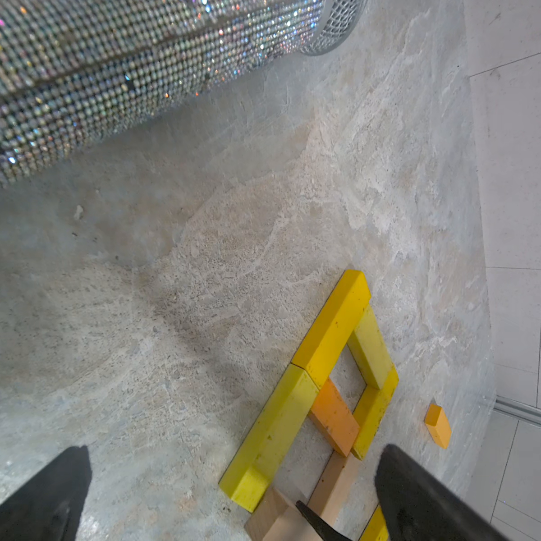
please estimate depth for the deeper yellow block at pixel (x=249, y=474)
Report lengths in centimetres.
Answer:
About 18.4 centimetres.
What is the distance between the camera and the straddled yellow block at pixel (x=318, y=352) (centimetres)?
Answer:
21.3 centimetres from the camera.
Range to the pale yellow block at pixel (x=366, y=342) (centimetres)?
Answer:
It's 25.7 centimetres away.
